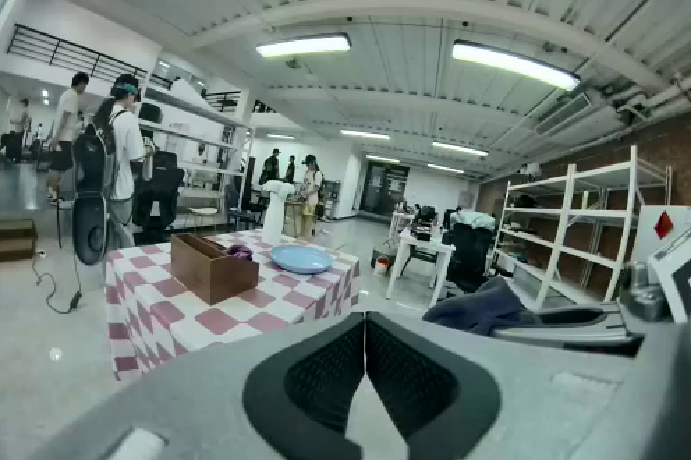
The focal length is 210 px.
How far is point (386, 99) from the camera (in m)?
3.320
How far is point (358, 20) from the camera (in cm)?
173.9
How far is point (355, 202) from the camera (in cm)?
565.2
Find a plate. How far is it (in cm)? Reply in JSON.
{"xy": [301, 259], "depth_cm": 82.6}
